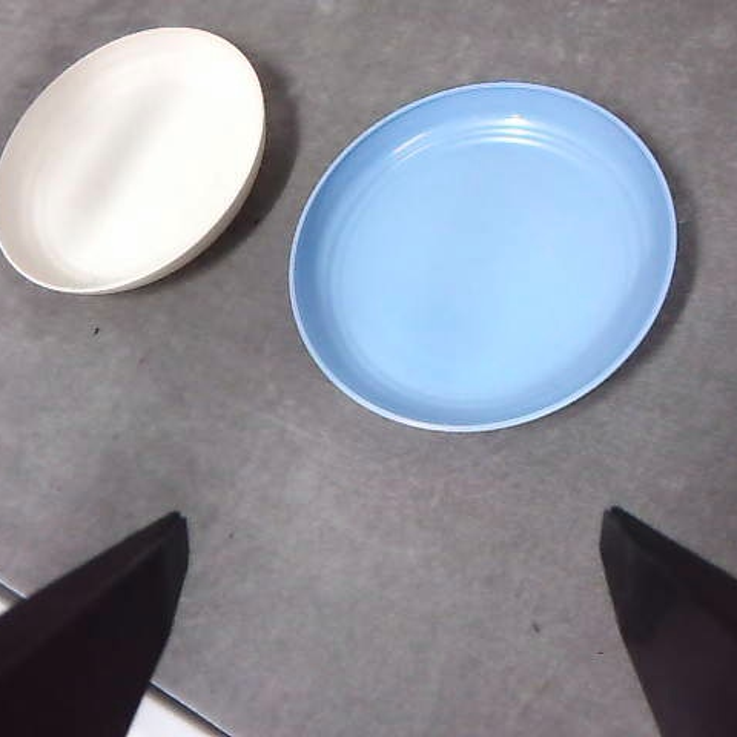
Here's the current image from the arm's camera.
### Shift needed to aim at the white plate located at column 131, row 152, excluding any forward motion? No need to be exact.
Needs 7 inches to the left and 1 inch up to point at the white plate located at column 131, row 152.

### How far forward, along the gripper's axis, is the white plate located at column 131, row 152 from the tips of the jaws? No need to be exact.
The white plate located at column 131, row 152 is 15 inches ahead.

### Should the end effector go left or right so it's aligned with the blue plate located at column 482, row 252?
From what I can see, right.

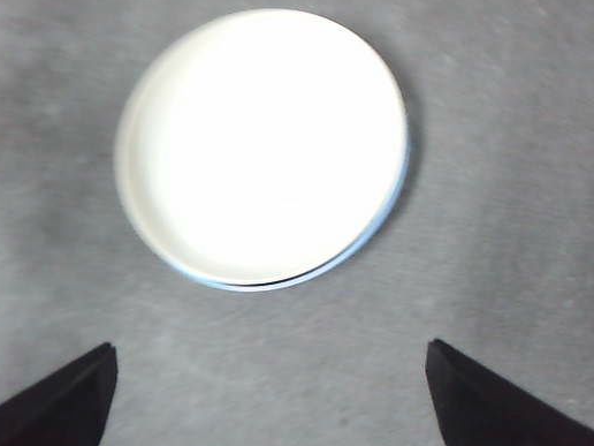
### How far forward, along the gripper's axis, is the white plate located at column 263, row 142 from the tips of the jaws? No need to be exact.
The white plate located at column 263, row 142 is 11 inches ahead.

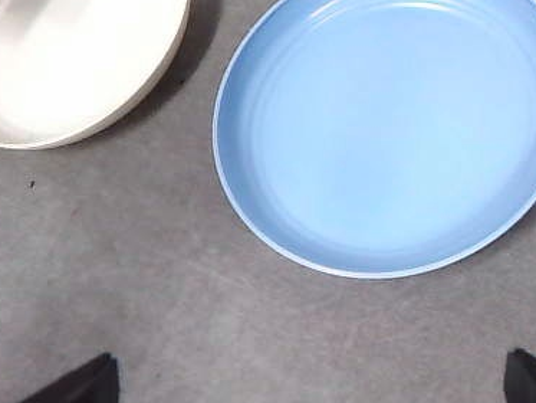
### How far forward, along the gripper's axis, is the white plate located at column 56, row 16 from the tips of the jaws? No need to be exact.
The white plate located at column 56, row 16 is 16 inches ahead.

